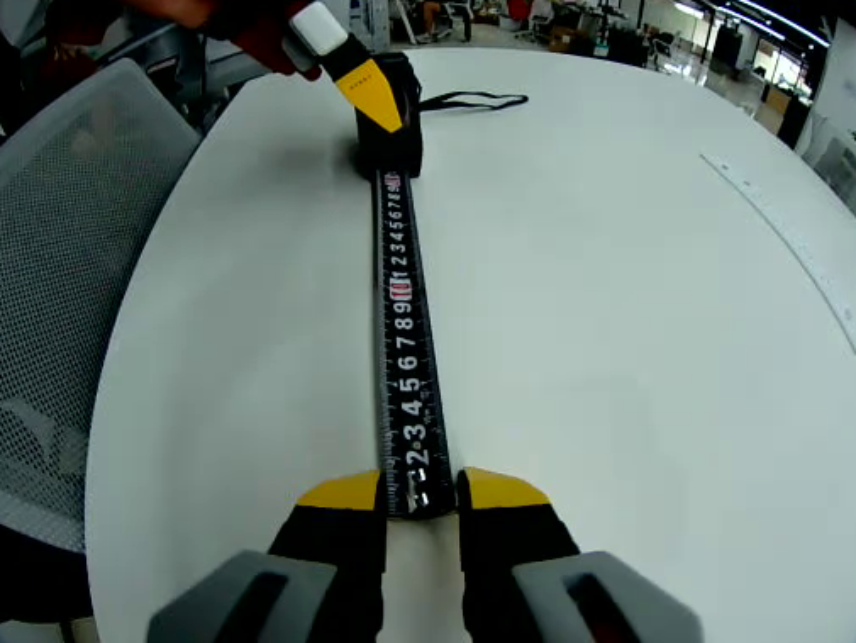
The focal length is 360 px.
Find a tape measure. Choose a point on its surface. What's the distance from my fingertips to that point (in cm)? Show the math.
Where the fingertips would meet: pixel (437, 466), depth ≈ 12.5 cm
Tape measure: pixel (414, 452), depth ≈ 11.8 cm
Forward = object depth − fingertip depth = 11.8 − 12.5 = -0.7 cm
Right of the fingertips ≈ -0.8 cm
Down from the fingertips ≈ -0.9 cm
Distance = √(forward² + right² + down²) = √((-0.7)² + (-0.8)² + (-0.9)²) = 1.4 cm
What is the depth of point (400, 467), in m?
0.114
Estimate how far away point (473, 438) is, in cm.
13.9
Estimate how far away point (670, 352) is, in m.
0.161
